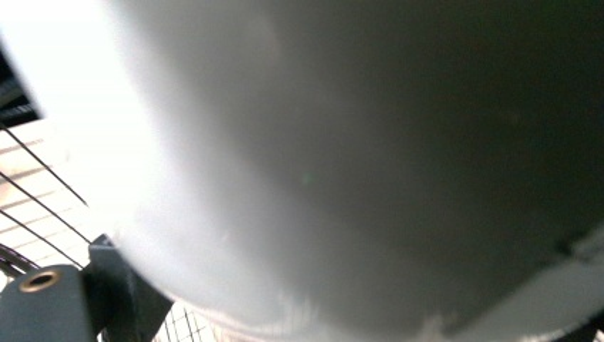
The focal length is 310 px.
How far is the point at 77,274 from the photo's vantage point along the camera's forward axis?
0.064 meters

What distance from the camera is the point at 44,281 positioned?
2.47 inches

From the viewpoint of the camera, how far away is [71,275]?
0.209ft

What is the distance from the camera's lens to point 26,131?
1.105 feet

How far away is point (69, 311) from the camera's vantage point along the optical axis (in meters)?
0.056

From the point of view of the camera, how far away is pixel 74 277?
0.063 meters

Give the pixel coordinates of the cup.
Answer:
[342,158]

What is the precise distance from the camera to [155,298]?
0.074 meters
